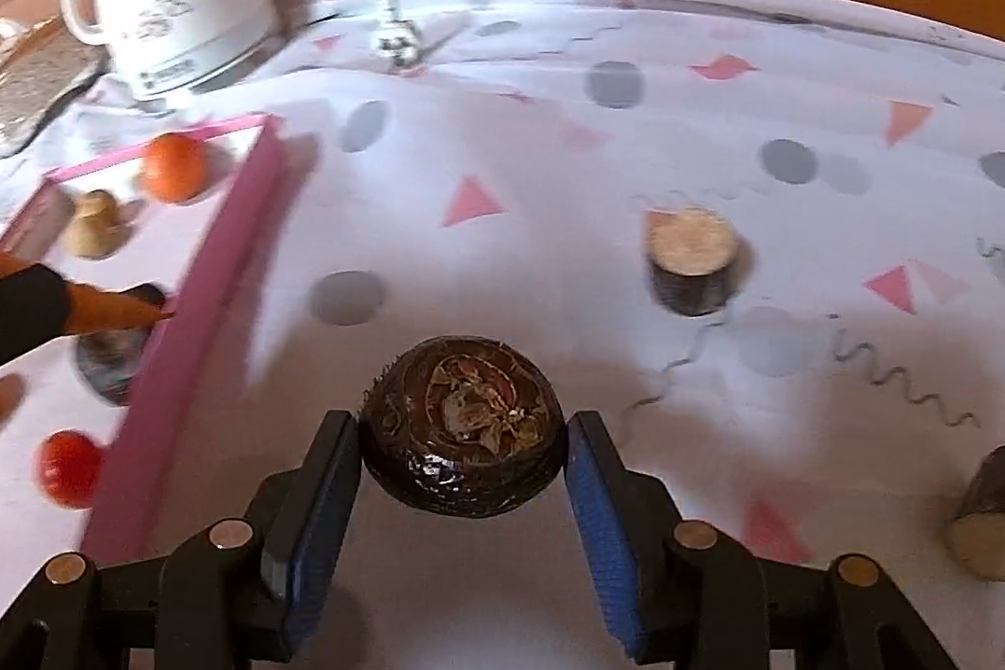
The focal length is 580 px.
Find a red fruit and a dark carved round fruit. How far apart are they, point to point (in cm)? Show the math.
Red fruit: pixel (71, 459), depth ≈ 15.6 cm
Dark carved round fruit: pixel (460, 425), depth ≈ 11.1 cm
Offset in the image plane ≈ 13.7 cm
Depth offset = 15.6 - 11.1 = 4.5 cm
Straight-line distance = √(offset in the image plane² + depth offset²) = √(13.7² + 4.5²) = 14.4 cm
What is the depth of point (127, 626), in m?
0.062
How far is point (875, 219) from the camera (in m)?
0.207
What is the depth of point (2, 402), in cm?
20.8
